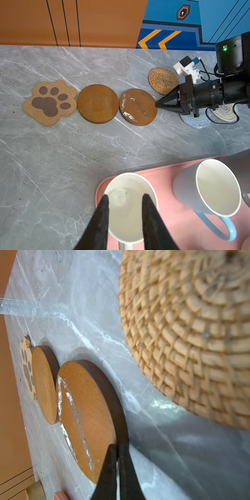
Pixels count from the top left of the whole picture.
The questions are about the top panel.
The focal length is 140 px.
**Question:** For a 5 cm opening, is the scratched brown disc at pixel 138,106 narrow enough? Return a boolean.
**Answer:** False

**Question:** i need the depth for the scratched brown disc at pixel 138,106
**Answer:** 0.387 m.

